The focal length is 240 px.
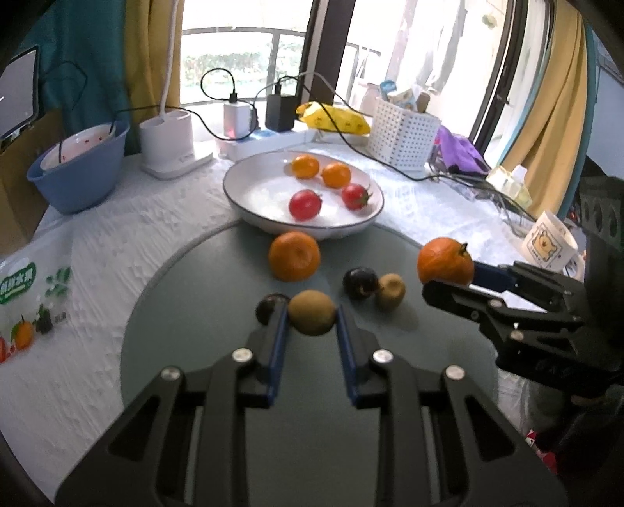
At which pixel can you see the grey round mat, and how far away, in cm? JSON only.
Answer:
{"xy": [176, 312], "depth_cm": 15.3}

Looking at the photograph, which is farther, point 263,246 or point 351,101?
point 351,101

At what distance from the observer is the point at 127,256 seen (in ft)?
0.584

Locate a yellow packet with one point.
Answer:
(335, 117)

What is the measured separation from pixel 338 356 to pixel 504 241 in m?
0.342

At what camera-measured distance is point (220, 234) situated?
0.711 ft

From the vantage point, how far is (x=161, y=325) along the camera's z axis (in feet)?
0.469

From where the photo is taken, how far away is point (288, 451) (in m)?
0.103

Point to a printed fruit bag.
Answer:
[27, 308]

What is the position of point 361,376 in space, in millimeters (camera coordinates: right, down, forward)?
(17, 42, 71)

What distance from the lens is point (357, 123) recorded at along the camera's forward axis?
41.5cm

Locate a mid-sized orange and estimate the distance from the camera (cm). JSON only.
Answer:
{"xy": [293, 256], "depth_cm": 17.3}

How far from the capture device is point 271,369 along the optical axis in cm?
7.3

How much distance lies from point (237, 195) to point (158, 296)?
0.432ft

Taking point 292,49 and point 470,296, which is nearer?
point 470,296

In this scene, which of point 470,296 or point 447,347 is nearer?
point 470,296

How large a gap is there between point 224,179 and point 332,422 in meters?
0.236

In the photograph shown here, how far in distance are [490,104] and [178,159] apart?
112.3 cm

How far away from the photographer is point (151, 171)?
0.890ft

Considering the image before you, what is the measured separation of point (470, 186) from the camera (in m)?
0.390

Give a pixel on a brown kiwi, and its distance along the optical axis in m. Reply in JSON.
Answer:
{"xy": [312, 312], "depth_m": 0.111}

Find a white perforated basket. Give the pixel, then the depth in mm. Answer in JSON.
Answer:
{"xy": [402, 133], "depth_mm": 337}

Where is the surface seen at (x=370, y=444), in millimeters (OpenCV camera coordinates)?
(38, 120, 110)
